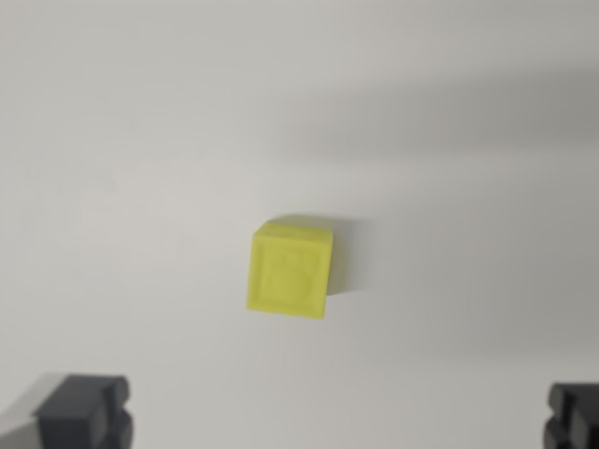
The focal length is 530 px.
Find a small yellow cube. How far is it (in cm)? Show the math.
Position in the image: (289, 269)
Opposite edges: (283, 313), (294, 226)
Size in pixels = √((294 - 283)² + (313 - 226)²) = 88 px
True size ≈ 6.4 cm
Distance = focal length × true size / size in pixels = 530 × 6.4 / 88 = 38.5 cm
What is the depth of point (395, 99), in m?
0.381
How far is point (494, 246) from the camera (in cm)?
40.4
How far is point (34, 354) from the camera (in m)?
0.429
